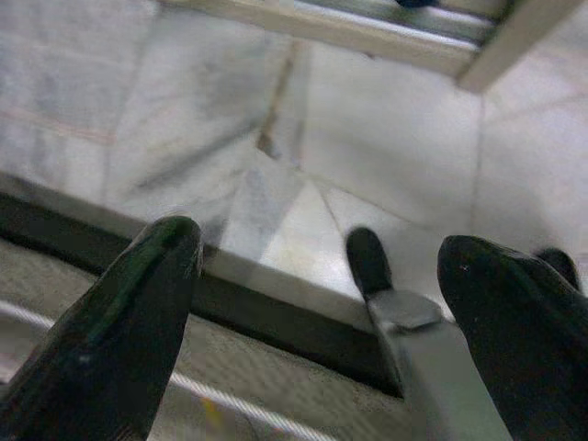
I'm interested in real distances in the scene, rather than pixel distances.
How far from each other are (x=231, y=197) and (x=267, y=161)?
0.312 ft

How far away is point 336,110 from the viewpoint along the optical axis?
2.150ft

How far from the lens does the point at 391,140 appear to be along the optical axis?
64.6 centimetres

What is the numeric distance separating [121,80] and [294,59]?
33.7 cm

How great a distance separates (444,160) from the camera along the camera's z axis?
0.64 m

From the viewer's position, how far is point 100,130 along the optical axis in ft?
2.38

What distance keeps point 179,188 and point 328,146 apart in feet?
0.95

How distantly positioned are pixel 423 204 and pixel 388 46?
0.27m

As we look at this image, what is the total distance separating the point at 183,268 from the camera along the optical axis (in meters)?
0.09

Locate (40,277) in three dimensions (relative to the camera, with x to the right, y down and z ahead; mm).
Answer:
(-334, 74, 484)

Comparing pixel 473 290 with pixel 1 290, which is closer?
pixel 473 290

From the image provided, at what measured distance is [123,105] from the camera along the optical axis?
0.72 m

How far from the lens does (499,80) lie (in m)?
0.62

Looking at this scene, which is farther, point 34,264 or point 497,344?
point 34,264

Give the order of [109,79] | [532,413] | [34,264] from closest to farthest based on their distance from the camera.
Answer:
[532,413] → [34,264] → [109,79]

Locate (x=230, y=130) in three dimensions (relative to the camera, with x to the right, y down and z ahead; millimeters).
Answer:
(-123, -165, 688)

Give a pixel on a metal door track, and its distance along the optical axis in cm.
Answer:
(396, 23), 56.6 cm

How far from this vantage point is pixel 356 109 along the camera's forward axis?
2.134 feet
